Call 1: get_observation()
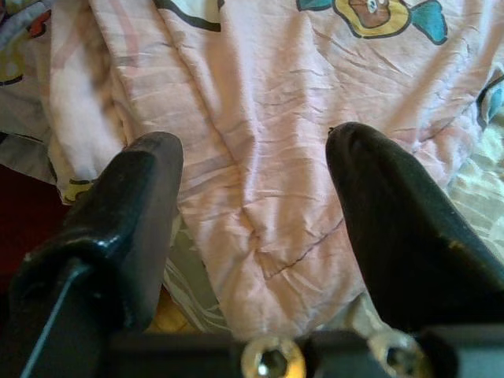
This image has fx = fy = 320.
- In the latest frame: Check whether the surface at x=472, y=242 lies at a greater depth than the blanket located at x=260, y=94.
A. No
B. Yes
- A
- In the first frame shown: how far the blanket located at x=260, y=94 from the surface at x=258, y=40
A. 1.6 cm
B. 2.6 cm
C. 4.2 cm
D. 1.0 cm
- C
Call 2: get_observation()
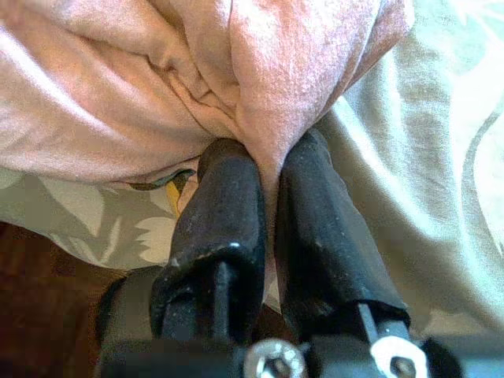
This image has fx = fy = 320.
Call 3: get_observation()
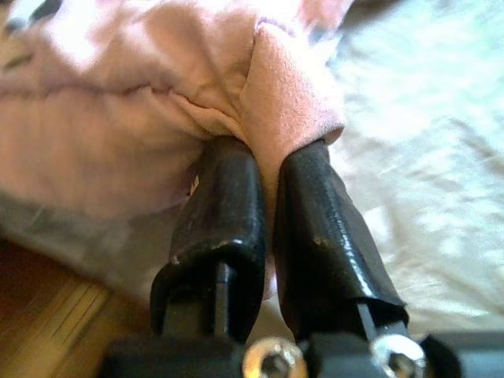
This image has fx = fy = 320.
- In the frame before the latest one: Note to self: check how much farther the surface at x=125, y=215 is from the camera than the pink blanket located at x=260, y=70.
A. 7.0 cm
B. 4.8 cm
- A
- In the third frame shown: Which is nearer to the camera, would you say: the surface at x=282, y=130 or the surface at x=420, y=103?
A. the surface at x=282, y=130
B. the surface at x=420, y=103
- A
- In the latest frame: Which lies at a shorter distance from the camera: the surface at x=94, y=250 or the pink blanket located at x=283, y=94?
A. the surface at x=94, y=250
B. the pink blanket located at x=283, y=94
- B
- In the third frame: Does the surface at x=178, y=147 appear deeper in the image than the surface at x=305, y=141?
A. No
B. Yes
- B
